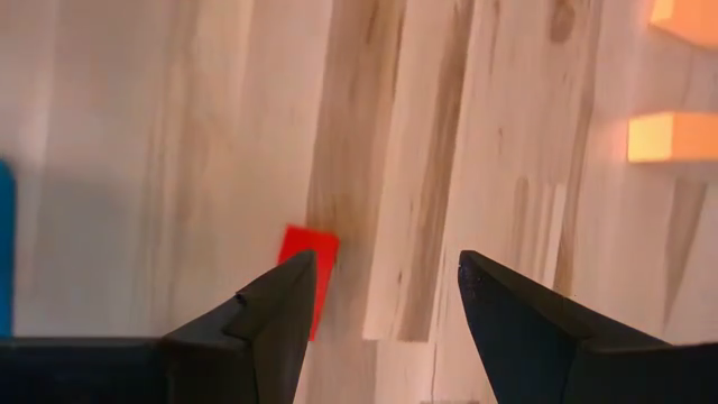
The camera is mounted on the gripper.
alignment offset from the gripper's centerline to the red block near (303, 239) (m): left: 0.042 / down: 0.030
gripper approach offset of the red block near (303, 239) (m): 0.084
